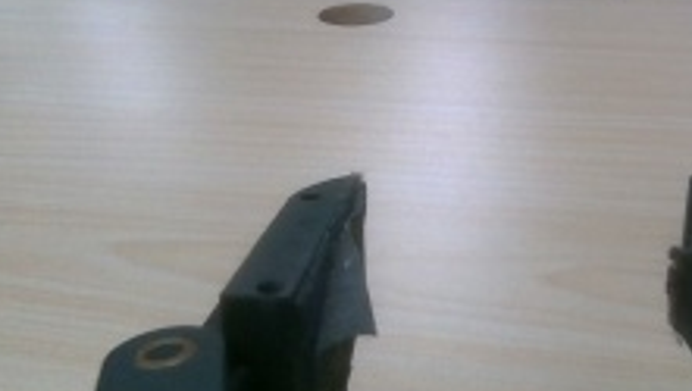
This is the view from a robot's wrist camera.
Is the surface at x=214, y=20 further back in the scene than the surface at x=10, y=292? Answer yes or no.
yes
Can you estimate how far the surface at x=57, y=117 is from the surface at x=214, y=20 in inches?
5.6 inches
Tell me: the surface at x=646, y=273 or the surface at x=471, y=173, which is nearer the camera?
the surface at x=646, y=273
